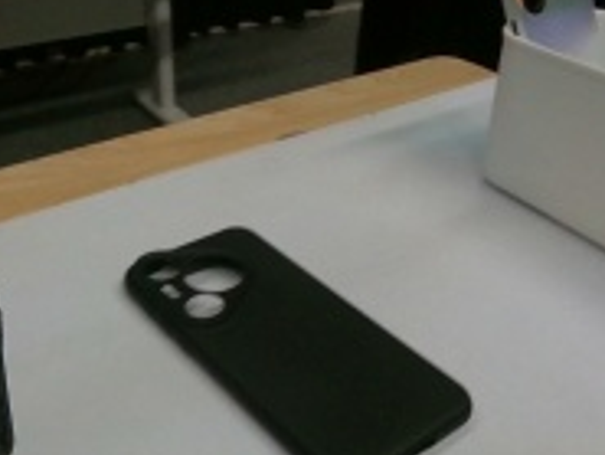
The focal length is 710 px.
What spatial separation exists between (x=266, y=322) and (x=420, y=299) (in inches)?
3.29

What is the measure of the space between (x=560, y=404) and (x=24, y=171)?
1.169 feet

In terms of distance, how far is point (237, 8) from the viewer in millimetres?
2417

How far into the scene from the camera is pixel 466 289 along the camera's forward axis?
14.22 inches

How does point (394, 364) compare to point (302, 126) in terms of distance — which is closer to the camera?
point (394, 364)

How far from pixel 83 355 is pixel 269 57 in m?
2.15

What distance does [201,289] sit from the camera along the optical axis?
12.92 inches

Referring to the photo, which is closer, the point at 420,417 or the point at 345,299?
the point at 420,417

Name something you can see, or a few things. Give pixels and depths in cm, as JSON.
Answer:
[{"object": "black phone case", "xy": [299, 351], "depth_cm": 29.9}]

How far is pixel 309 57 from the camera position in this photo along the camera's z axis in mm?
2393

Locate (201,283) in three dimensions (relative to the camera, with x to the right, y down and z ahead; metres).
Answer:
(-0.049, 0.027, 0.338)

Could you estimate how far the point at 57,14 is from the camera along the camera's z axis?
165.9 centimetres

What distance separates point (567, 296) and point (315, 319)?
0.453 feet

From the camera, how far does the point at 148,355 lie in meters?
0.30

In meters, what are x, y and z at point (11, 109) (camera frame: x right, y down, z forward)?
(-0.785, -0.315, 1.923)

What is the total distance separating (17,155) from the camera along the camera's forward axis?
1728 millimetres

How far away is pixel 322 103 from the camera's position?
23.23 inches
